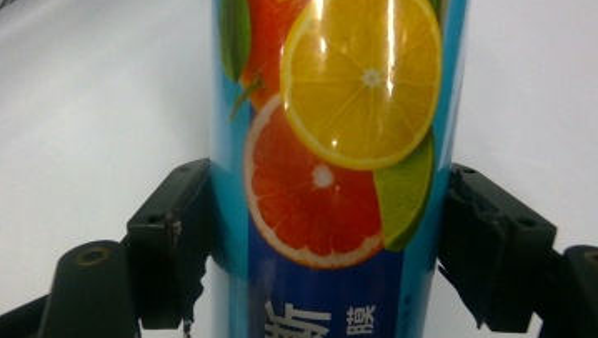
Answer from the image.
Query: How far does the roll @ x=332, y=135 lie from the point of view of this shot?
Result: 6.1cm
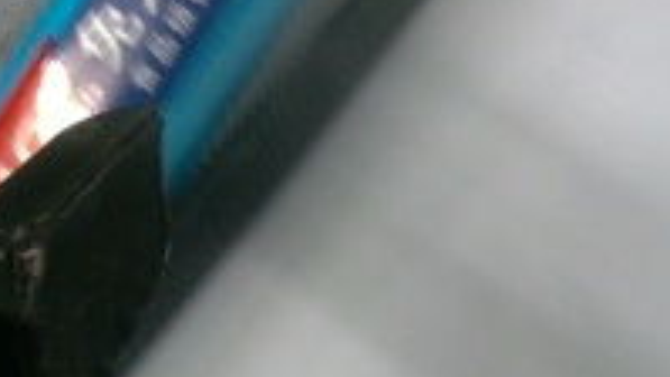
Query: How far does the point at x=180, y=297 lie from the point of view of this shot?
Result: 25.8cm
